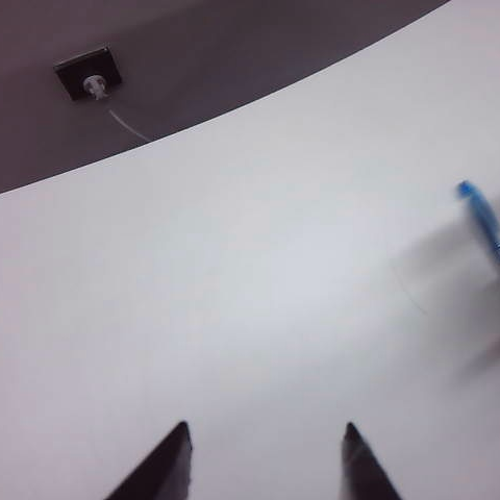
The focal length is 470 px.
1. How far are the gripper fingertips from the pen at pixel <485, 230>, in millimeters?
359
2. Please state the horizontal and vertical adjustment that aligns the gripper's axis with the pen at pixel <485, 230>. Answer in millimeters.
right 157, then down 104
